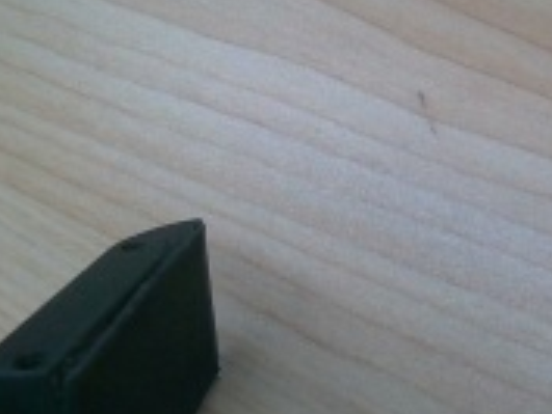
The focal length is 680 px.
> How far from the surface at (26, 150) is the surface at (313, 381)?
7 centimeters
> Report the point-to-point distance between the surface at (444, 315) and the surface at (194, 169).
5 centimeters
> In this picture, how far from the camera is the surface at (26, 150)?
14 centimeters
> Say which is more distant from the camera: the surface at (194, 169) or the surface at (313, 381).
The surface at (194, 169)
